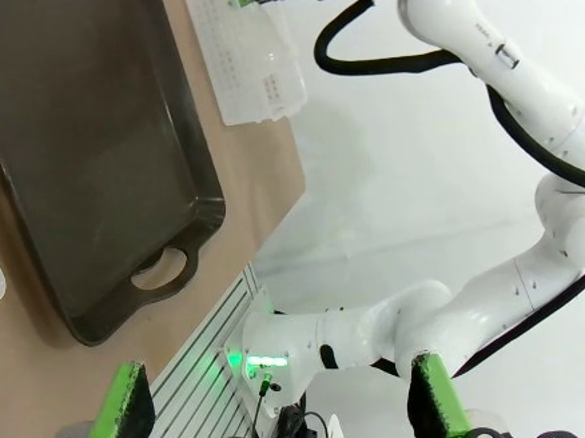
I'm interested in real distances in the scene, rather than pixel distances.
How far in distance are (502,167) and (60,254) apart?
1.162 m

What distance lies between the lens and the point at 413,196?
130.9cm

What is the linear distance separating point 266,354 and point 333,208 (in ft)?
1.938

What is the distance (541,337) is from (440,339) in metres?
0.756

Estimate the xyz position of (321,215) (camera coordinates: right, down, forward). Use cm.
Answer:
(8.4, -1.0, 141.0)

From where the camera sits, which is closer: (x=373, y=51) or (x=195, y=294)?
(x=195, y=294)

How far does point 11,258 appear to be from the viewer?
0.966 feet

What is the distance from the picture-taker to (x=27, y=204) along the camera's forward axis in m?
0.313

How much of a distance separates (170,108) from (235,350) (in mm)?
530

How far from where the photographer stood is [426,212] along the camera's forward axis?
131.8 cm

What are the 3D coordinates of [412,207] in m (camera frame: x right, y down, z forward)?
(0.332, -0.032, 1.322)

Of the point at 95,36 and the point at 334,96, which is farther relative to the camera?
the point at 334,96

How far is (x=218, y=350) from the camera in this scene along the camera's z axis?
0.850 metres

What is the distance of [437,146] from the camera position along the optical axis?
4.058 feet

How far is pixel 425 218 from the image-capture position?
1326 millimetres

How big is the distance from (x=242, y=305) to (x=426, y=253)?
2.083 ft

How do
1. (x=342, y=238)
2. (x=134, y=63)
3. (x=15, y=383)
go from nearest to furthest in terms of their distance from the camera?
(x=15, y=383) < (x=134, y=63) < (x=342, y=238)

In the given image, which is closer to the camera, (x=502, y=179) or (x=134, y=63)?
(x=134, y=63)

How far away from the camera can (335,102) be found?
1.260 m

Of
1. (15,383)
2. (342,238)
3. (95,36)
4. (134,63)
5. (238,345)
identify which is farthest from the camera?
(342,238)

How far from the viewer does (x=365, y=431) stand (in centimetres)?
157.0

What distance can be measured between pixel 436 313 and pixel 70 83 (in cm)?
65.5

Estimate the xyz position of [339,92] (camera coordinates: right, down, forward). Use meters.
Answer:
(0.127, -0.332, 1.247)
